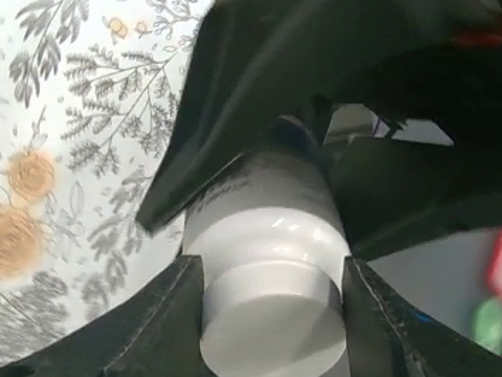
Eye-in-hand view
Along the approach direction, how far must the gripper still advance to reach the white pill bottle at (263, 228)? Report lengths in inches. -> 0.3 in from the fingertips.
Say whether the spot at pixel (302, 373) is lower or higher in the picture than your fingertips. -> In the picture, the spot at pixel (302, 373) appears lower than the fingertips.
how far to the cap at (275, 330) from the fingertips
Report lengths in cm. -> Approximately 1.7 cm.
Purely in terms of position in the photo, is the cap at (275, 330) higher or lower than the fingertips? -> In the photo, the cap at (275, 330) appears lower than the fingertips.
